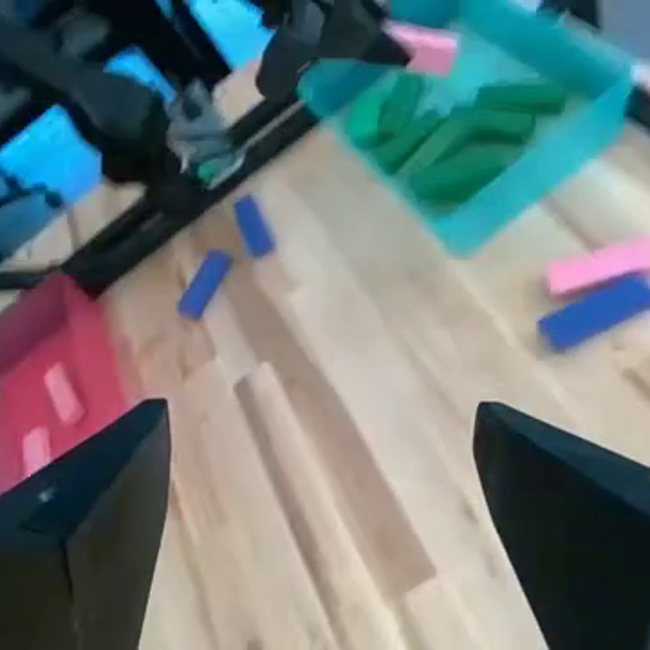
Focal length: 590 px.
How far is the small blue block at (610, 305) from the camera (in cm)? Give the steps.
Real span: about 7.4 cm
Edges: (546, 336), (648, 287)
Span in pixels = sqrt((648 - 546)^2 + (336 - 287)^2) = 113 px
Distance = focal length * real span / span in pixels = 590 * 7.4 / 113 = 38.6 cm
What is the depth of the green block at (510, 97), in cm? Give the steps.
Real span: about 7.6 cm
Edges: (477, 97), (567, 97)
Span in pixels = 567 - 477 = 90 px
Distance = focal length * real span / span in pixels = 590 * 7.6 / 90 = 49.8 cm
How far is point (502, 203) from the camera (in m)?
0.46
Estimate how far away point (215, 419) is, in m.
0.54
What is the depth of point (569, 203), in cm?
46.5
